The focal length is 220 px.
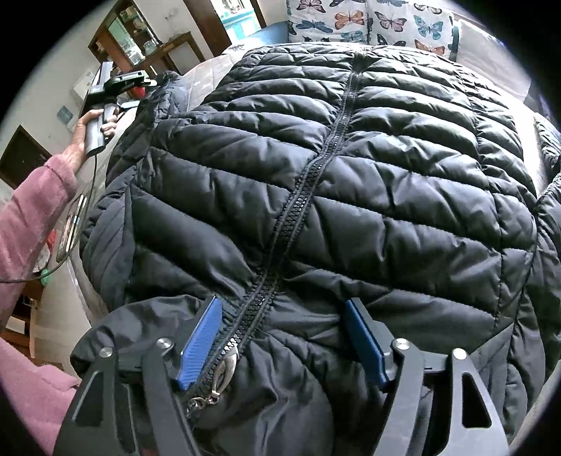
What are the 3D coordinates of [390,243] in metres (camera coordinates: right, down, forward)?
(0.059, 0.003, 0.105)

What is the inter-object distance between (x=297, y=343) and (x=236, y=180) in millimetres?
112

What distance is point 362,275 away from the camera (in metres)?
0.108

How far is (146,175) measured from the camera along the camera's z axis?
16.6 centimetres

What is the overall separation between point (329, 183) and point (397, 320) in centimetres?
9.0

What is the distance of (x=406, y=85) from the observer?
15.2 cm

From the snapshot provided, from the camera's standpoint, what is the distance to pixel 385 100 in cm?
15.3

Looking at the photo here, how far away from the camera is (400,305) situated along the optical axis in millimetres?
92

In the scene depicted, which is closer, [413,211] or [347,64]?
[413,211]

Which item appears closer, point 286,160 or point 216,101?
point 286,160

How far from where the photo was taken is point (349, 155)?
0.142m

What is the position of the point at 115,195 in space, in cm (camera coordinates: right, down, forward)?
(-16.3, -4.1, 16.1)

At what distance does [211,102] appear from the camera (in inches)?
7.87

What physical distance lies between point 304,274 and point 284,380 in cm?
6.0

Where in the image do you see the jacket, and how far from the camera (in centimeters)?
[351, 182], 12.7 centimeters

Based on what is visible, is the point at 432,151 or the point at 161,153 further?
the point at 161,153

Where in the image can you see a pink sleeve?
(35, 210)

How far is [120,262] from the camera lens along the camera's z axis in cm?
13.7

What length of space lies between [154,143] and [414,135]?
243mm
